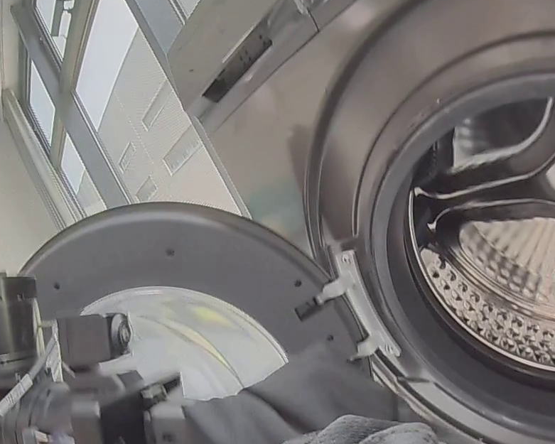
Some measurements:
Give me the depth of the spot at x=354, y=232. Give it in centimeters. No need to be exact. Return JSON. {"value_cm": 36}
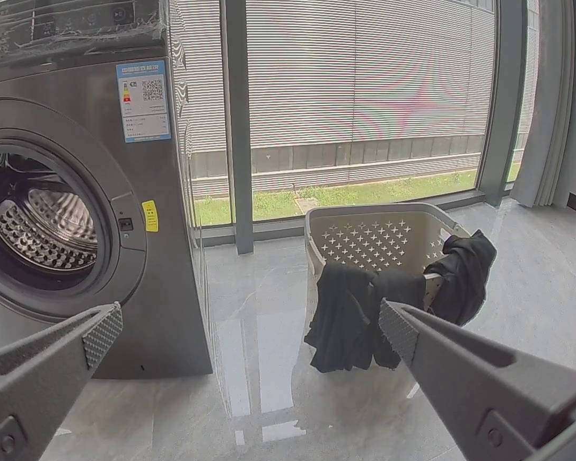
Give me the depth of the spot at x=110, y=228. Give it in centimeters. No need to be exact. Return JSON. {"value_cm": 40}
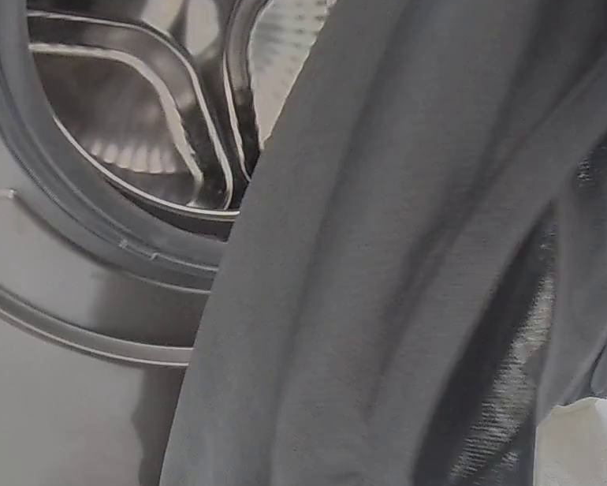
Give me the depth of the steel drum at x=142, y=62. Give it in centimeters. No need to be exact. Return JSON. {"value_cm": 44}
